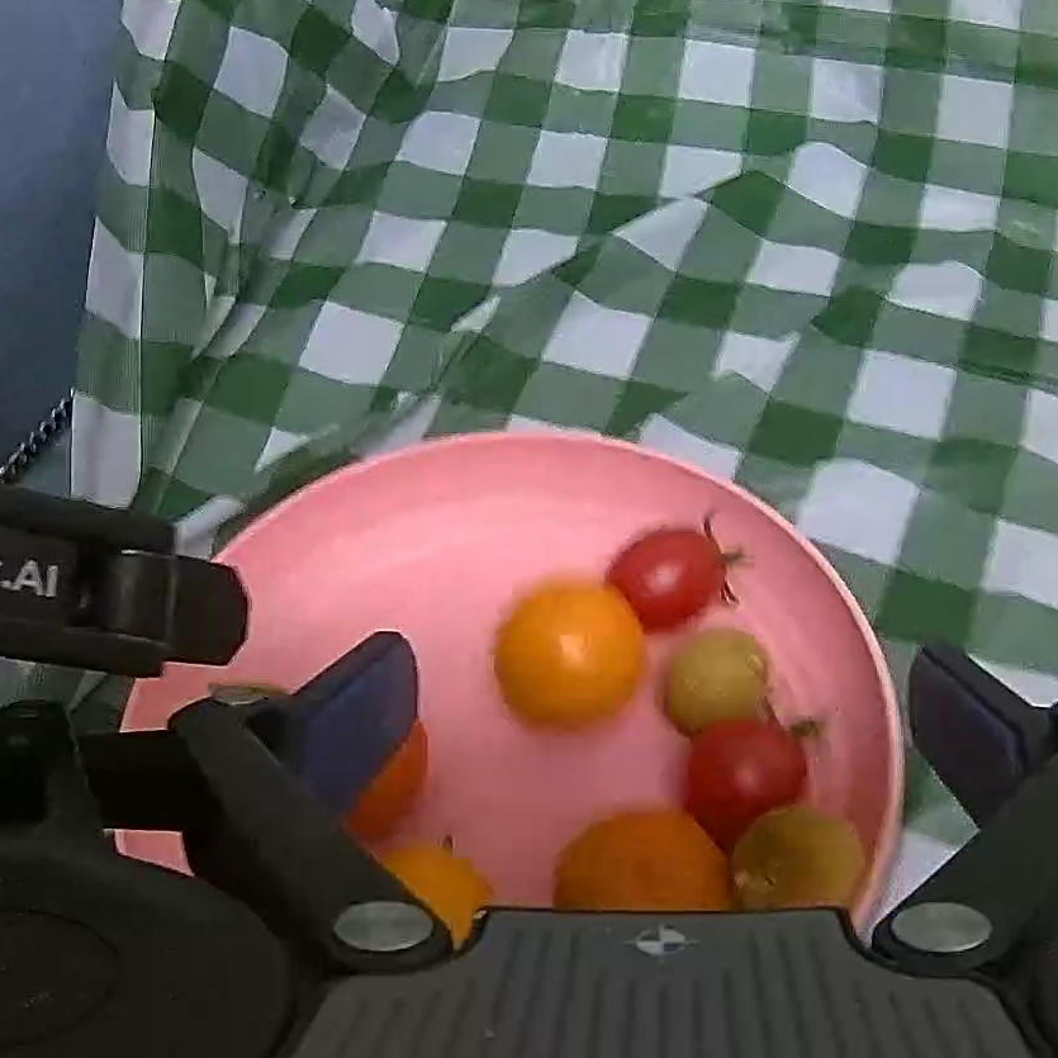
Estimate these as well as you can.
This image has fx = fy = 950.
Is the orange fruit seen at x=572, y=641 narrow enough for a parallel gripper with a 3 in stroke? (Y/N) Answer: Y
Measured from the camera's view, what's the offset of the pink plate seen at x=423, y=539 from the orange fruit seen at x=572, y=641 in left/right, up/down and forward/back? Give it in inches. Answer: left: 2 in; up: 1 in; forward: 2 in
